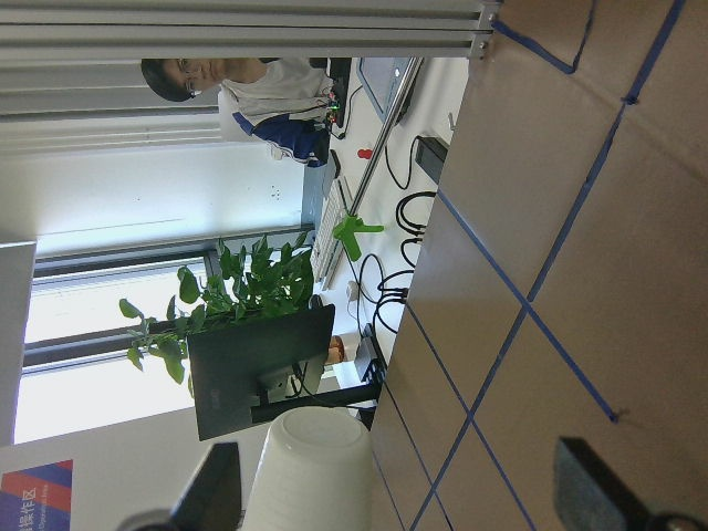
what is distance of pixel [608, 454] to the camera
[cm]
about 51.4 centimeters
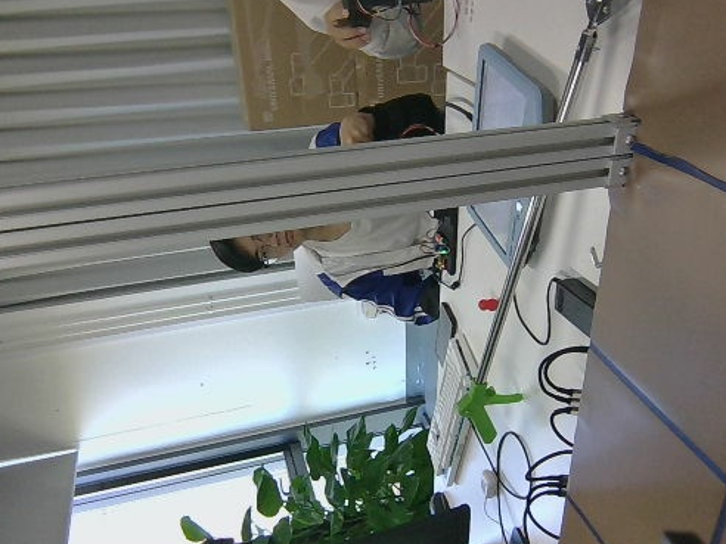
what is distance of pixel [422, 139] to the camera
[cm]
about 60.4 centimeters
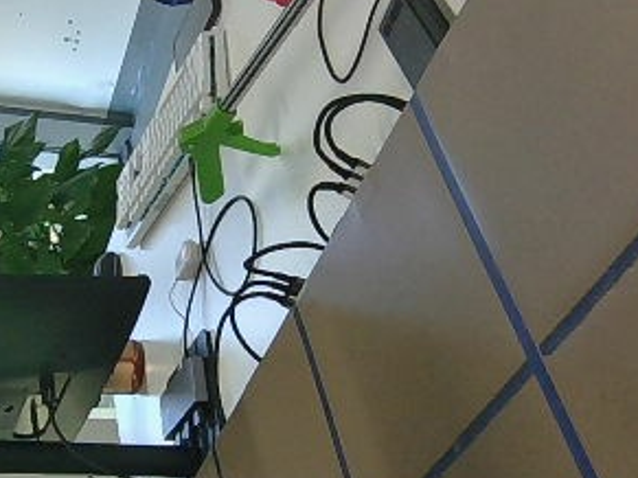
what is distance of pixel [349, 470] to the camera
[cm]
about 80.6 centimeters
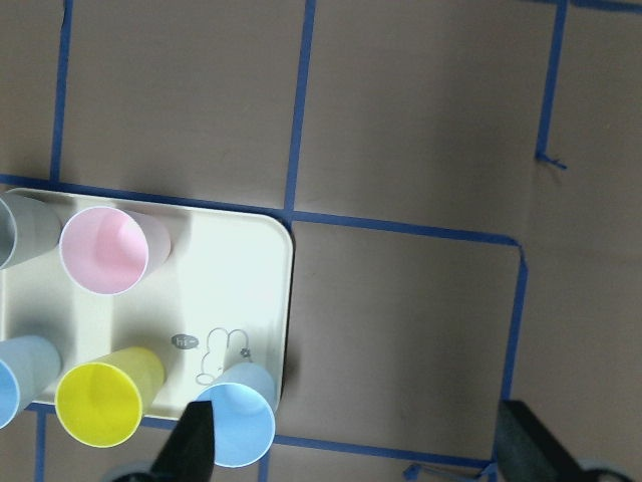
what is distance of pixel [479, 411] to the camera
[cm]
about 48.0 centimeters
